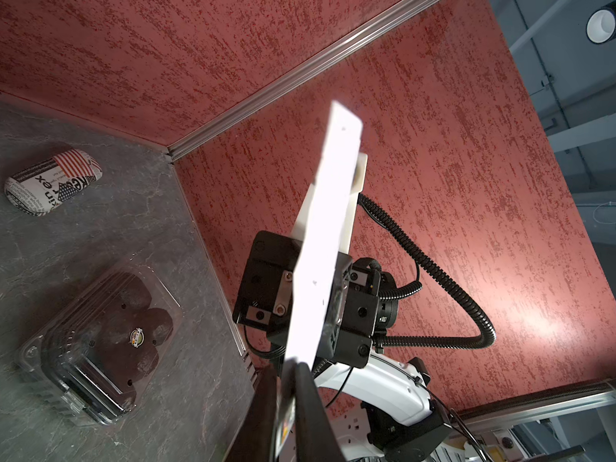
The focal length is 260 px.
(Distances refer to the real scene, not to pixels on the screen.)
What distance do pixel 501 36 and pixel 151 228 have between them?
956mm

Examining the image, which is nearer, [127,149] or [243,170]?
[127,149]

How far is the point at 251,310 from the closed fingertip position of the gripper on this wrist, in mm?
99

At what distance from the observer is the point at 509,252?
721mm

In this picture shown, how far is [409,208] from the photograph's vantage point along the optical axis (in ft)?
2.44

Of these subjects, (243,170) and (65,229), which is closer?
(65,229)

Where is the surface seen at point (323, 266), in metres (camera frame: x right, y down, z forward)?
(0.005, 0.012, 0.093)

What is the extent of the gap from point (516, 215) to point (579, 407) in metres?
0.47

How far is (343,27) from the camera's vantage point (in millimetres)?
656

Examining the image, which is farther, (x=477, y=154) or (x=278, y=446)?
(x=477, y=154)

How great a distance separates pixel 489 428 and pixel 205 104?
3.677 feet

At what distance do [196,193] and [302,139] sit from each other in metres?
0.38

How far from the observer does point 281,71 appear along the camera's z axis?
0.71 m

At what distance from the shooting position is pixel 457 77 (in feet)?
2.30

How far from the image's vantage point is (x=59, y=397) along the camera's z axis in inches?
10.89

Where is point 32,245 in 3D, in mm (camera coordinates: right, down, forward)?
(-395, 20, 339)

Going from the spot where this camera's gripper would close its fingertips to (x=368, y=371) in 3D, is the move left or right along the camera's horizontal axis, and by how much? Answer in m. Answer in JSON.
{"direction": "right", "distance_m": 0.083}

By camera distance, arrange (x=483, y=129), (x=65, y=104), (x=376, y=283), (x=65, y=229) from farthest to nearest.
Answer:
1. (x=483, y=129)
2. (x=65, y=104)
3. (x=65, y=229)
4. (x=376, y=283)

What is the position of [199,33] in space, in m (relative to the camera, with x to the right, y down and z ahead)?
(-0.201, -0.341, 0.460)

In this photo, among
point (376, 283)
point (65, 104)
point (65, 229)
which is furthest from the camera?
point (65, 104)

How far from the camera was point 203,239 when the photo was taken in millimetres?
784

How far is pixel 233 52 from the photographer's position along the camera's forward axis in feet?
1.80

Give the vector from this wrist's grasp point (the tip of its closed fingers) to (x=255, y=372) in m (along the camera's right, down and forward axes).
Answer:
(-0.152, 0.347, 0.673)

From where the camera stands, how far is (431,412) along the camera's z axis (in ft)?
1.22

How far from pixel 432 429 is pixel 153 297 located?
1.505 feet

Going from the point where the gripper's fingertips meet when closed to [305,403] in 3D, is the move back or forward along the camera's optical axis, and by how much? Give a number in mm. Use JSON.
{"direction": "back", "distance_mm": 21}

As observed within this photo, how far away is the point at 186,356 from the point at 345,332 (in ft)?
1.62
